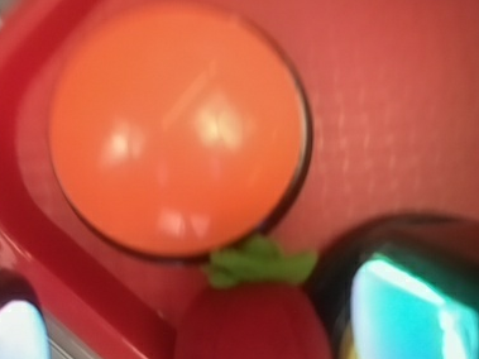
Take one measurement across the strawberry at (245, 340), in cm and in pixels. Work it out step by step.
Physical span ≈ 4.0 cm
Edges: (177, 340), (327, 340)
Span in pixels = 327 - 177 = 150 px
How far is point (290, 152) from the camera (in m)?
0.11
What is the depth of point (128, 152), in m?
0.11
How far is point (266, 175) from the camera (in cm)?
11.3
